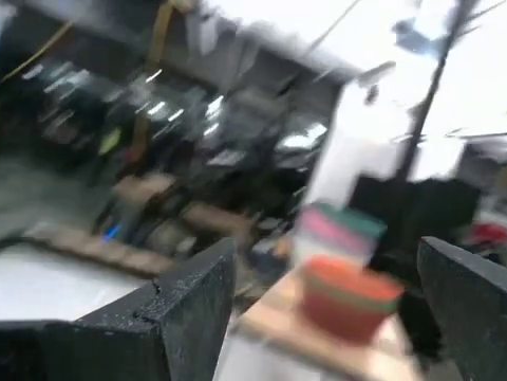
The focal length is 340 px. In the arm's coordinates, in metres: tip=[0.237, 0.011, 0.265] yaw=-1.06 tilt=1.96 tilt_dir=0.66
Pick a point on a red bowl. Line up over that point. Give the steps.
Red bowl: at (348, 300)
Where the gripper would land: below the picture
Error right in the picture ~ 0.068 m
Error up in the picture ~ 0.274 m
Picture right, in the arm's axes = (cos(yaw), sin(yaw)) = (cos(-1.06), sin(-1.06)) = (0.489, -0.872)
Picture up, in the arm's axes = (-sin(yaw), cos(yaw)) = (0.872, 0.489)
Move = error right * picture right + error up * picture up = 0.068 * (0.489, -0.872) + 0.274 * (0.872, 0.489) = (0.272, 0.075) m
Goal = tip + move = (0.237, 0.011) + (0.272, 0.075) = (0.509, 0.086) m
Length of the move = sqrt(0.272**2 + 0.075**2) = 0.282 m
Already lined up (within 0.02 m)? 0.282 >= 0.02, so no
